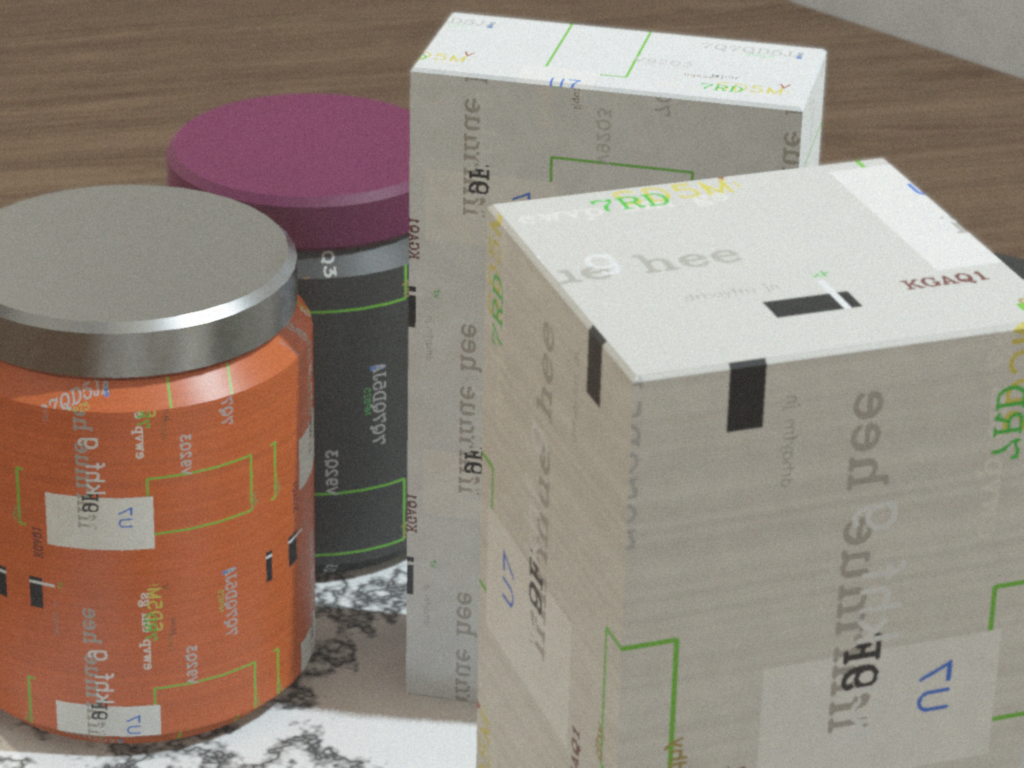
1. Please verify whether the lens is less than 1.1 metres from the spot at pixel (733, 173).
yes
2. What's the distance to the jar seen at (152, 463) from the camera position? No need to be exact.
The jar seen at (152, 463) sits about 0.71 metres away.
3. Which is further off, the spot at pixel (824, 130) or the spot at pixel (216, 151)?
The more distant is the spot at pixel (824, 130).
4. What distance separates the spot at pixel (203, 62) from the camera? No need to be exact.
The camera is 3.78 metres from the spot at pixel (203, 62).
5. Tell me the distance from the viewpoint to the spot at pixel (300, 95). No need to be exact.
0.83 metres, roughly.
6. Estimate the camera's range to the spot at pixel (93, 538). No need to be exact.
The camera is 0.72 metres from the spot at pixel (93, 538).
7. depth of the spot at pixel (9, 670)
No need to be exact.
It's about 0.74 metres away.
